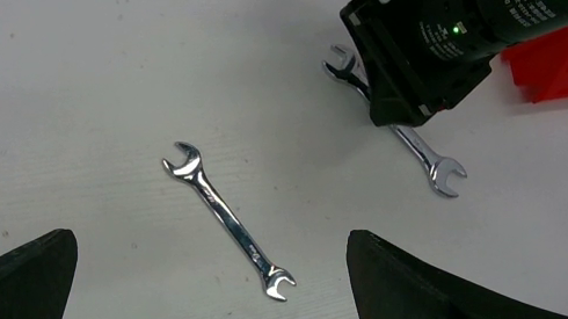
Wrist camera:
1. Is the large wrench at (x=193, y=174) on the left or right of the gripper as seen in the photo?
Pretty sure it's left.
2. how far forward along the gripper's pointing direction is the large wrench at (x=193, y=174) relative to the finger tips
153 millimetres ahead.
